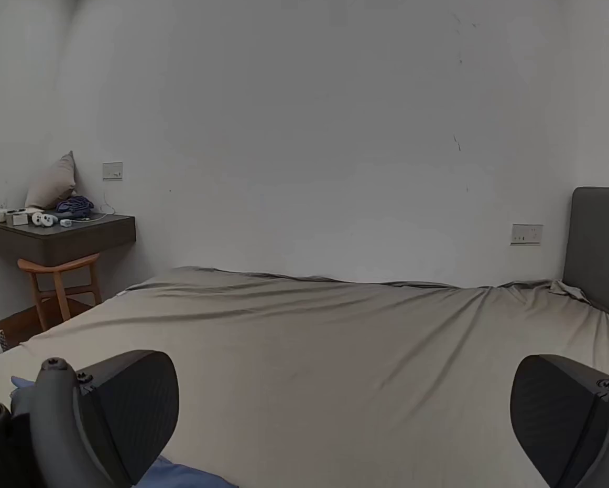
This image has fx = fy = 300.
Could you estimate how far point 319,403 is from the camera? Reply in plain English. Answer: The depth of point 319,403 is 58.7 cm.
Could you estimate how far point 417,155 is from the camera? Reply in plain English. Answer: The depth of point 417,155 is 116.6 cm.
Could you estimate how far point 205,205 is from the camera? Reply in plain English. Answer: The depth of point 205,205 is 139.8 cm.
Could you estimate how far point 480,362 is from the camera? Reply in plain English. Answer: The depth of point 480,362 is 66.5 cm.
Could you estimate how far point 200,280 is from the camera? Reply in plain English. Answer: The depth of point 200,280 is 128.8 cm.
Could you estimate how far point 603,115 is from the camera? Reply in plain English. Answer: The depth of point 603,115 is 77.3 cm.
